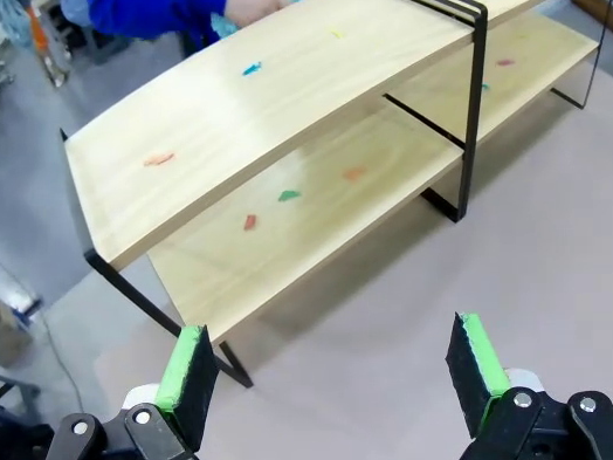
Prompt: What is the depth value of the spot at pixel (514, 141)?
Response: 70.4 cm

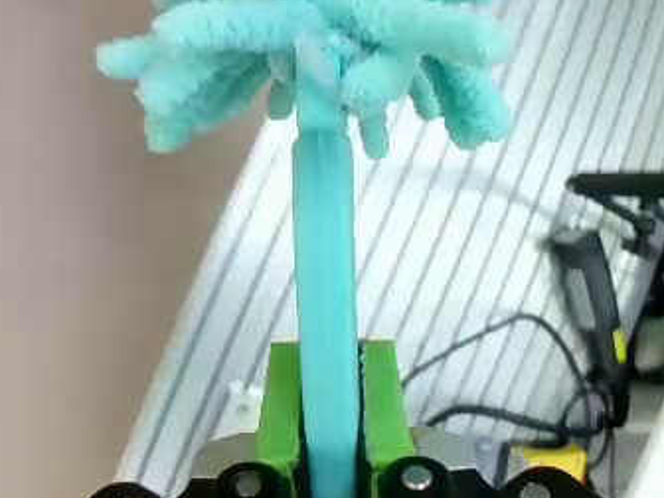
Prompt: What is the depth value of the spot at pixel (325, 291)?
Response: 11.9 cm

